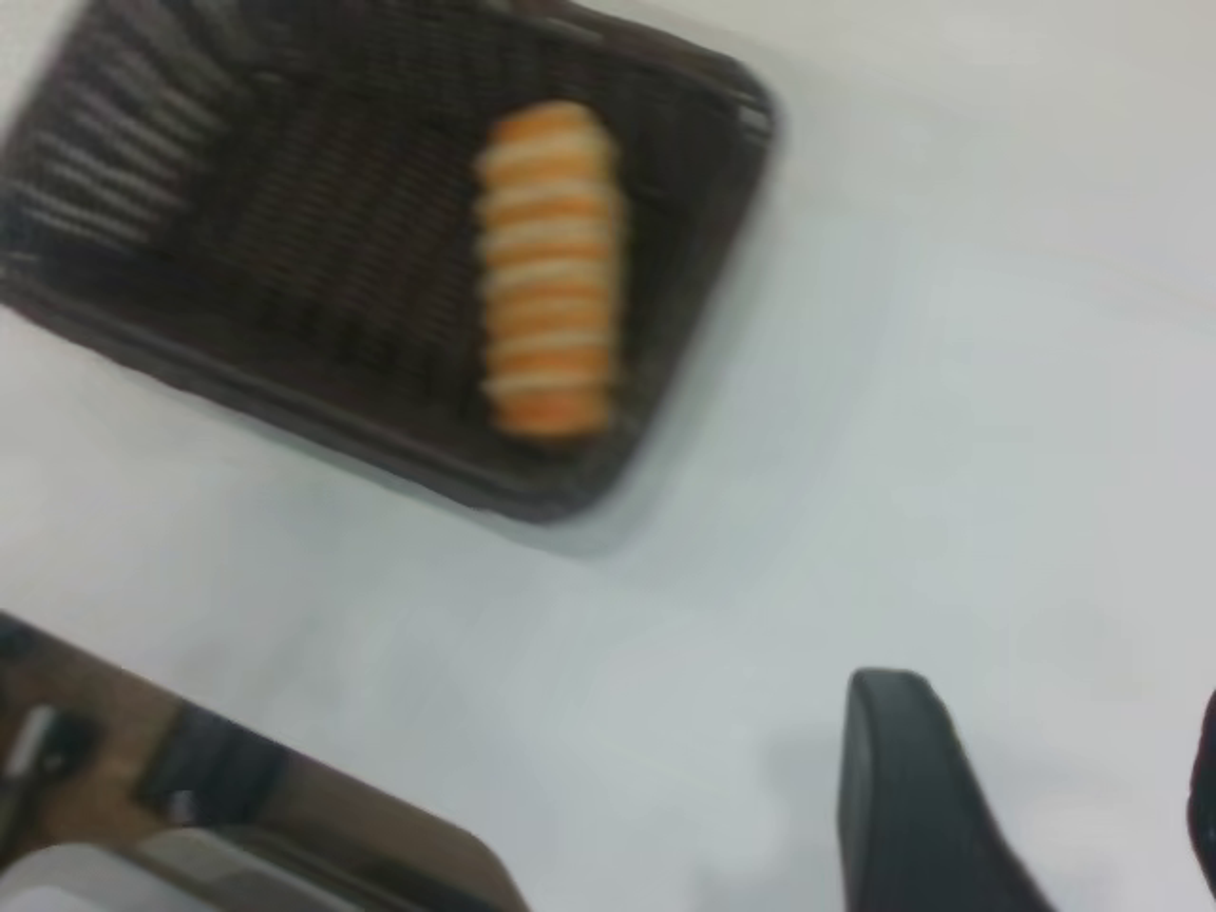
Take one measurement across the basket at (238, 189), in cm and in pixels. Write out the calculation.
Physical size ≈ 28.7 cm
Opposite edges: (56, 62), (695, 321)
Size in the image = √((695 - 56)² + (321 - 62)²) = 689 px
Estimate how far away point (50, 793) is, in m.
1.484
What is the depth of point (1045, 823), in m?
0.472
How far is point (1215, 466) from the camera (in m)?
0.494
